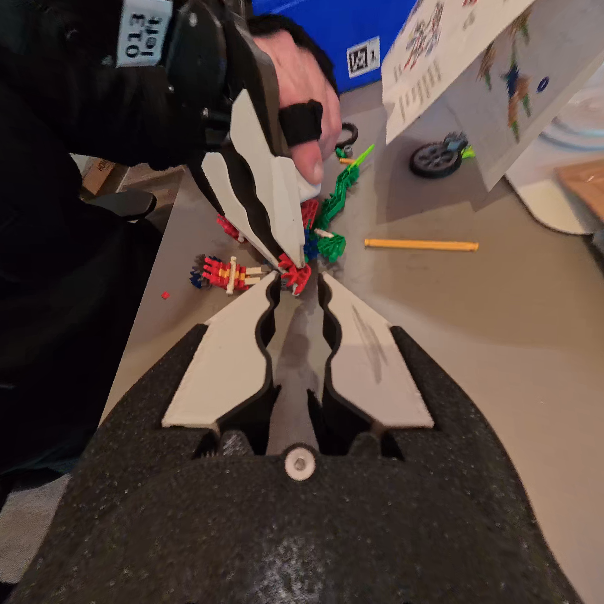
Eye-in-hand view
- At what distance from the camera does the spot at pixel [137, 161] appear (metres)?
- Its depth is about 0.369 metres.
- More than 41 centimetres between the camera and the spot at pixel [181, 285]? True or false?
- False
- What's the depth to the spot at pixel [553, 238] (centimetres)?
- 18.8 centimetres or so.
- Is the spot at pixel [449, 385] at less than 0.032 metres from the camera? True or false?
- False
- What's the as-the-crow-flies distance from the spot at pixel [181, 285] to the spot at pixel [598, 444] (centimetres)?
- ~33.3 centimetres
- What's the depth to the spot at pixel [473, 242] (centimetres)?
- Close to 19.8 centimetres.
